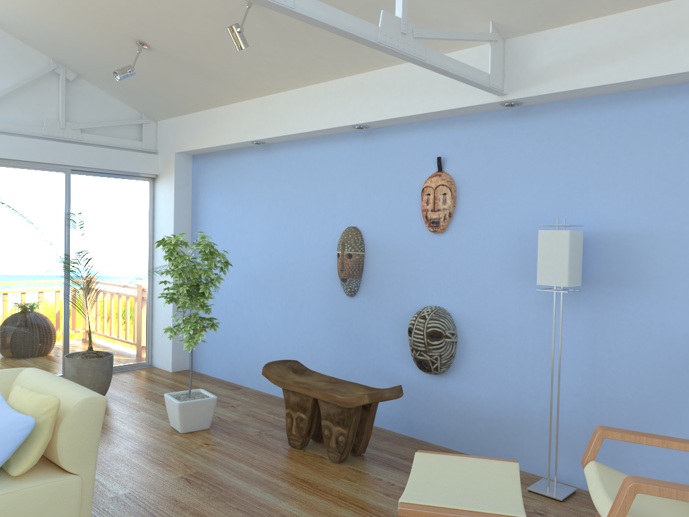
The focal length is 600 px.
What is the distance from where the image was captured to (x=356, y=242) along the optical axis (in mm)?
4458

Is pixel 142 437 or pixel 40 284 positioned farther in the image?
pixel 40 284

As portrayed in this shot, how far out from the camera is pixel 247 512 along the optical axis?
298 centimetres

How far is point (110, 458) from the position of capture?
144 inches

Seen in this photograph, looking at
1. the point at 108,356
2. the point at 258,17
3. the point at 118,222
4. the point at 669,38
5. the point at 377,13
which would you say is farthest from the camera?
the point at 118,222

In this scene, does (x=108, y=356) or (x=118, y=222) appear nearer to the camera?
(x=108, y=356)

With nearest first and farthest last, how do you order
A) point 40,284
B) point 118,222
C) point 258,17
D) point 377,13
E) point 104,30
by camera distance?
1. point 377,13
2. point 258,17
3. point 104,30
4. point 40,284
5. point 118,222

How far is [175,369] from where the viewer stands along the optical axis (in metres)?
6.04

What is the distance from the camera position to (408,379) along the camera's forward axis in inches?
165

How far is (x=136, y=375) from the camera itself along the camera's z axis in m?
5.82

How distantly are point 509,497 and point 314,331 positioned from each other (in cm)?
273

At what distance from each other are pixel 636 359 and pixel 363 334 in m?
1.93

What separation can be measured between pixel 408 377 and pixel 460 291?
0.76 m

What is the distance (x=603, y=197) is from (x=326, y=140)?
7.33ft

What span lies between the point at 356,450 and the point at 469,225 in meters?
1.61

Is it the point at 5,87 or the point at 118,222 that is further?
the point at 118,222

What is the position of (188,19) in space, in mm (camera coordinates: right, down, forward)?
(-1088, -1671, 4169)

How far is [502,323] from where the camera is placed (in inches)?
145

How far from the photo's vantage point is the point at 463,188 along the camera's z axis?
388cm

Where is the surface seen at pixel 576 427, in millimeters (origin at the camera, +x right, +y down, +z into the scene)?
(1318, 959, 3382)

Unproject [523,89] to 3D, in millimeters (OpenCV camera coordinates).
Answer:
(1015, -954, 3376)

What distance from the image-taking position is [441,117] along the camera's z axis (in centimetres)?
397

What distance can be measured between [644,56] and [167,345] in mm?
4904
